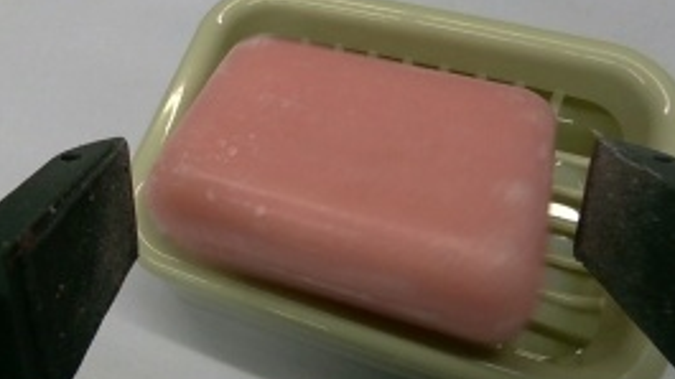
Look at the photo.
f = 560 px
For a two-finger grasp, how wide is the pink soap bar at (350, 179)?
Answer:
5.2 cm
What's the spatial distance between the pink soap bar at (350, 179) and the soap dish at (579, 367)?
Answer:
5.6 cm
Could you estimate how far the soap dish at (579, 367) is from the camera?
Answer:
10.5 cm
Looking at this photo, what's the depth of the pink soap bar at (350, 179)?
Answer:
11.2 cm
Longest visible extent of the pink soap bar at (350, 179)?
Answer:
7.9 cm
